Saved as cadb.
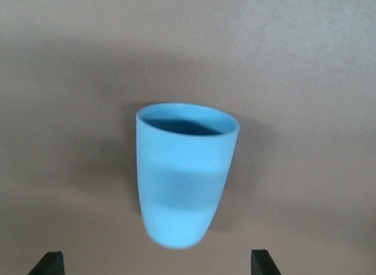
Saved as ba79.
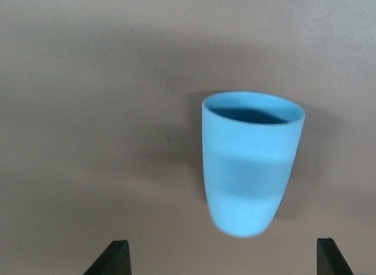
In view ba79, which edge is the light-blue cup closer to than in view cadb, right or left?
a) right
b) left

a) right

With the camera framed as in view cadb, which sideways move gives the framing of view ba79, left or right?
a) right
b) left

b) left

